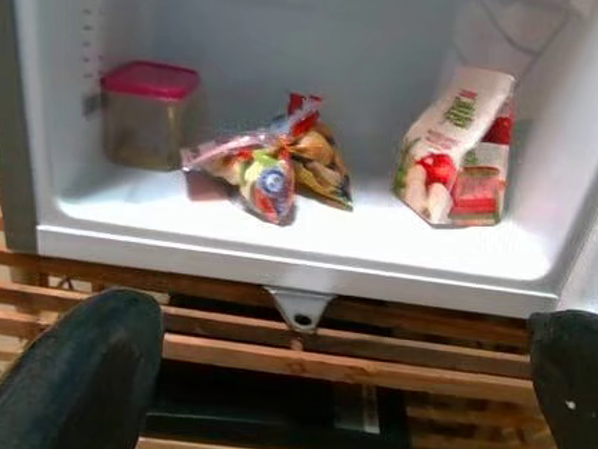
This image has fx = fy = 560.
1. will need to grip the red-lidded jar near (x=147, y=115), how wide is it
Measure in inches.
About 2.6 in.
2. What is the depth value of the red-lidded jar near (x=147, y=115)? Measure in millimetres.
Approximately 439 mm.
